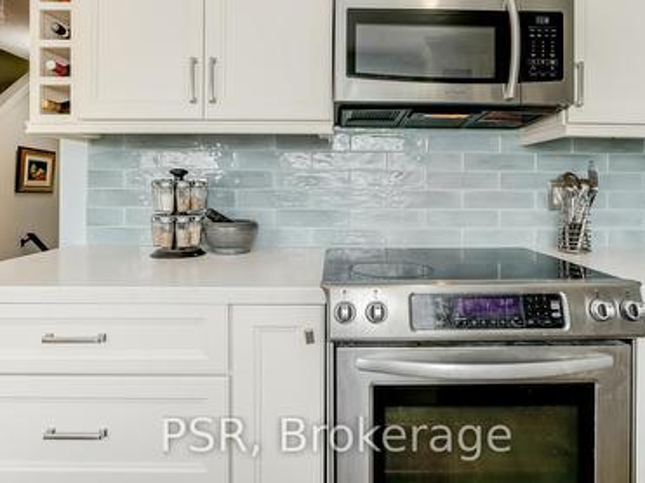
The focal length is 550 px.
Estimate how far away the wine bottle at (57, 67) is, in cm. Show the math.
Endpoints: (45, 67), (70, 67)
Actual size ≈ 8.3 cm
Size in the image = 70 - 45 = 25 px
Distance from the camera = focal length * actual size / size in the image = 550 * 8.3 / 25 = 182.6 cm
